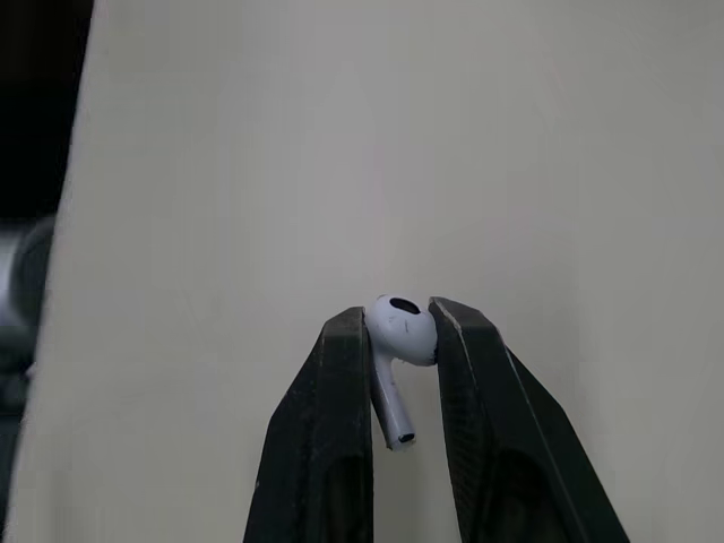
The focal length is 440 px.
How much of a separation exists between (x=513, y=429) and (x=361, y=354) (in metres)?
0.03

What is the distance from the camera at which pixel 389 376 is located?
87 mm

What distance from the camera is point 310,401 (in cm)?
6.9

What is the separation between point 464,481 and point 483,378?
1.8 centimetres

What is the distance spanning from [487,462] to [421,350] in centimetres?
2.9

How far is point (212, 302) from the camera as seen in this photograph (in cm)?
12.1

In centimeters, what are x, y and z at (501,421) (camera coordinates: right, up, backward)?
(1.9, -2.1, -6.2)

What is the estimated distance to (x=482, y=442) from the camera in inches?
2.51

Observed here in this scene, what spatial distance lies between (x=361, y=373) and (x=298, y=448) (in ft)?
0.05

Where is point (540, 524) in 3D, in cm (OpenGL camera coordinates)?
(2.4, -3.4, -5.8)

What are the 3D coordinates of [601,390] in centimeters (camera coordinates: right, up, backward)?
(6.0, -3.0, -11.1)

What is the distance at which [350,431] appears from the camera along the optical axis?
6.2cm

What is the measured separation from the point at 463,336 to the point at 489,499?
0.03 meters

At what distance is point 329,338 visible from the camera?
0.262 ft

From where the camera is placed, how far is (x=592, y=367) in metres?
0.11

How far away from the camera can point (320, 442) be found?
0.201ft

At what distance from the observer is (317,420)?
0.06 meters
